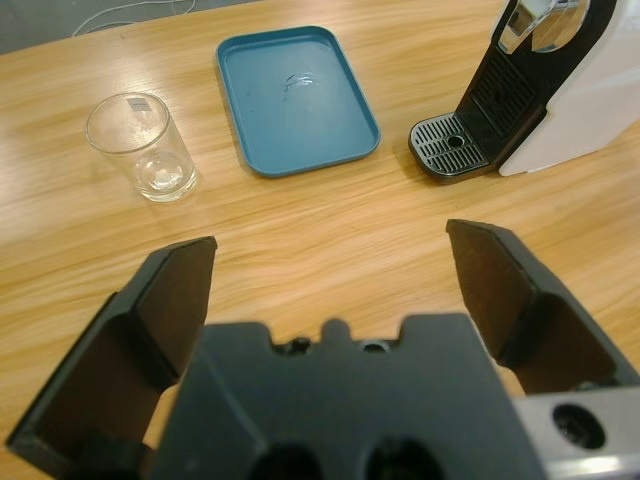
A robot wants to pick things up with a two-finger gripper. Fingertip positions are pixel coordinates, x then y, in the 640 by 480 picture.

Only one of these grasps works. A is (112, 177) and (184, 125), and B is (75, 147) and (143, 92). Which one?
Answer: A

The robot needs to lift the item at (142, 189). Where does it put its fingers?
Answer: [[99, 167], [185, 123]]

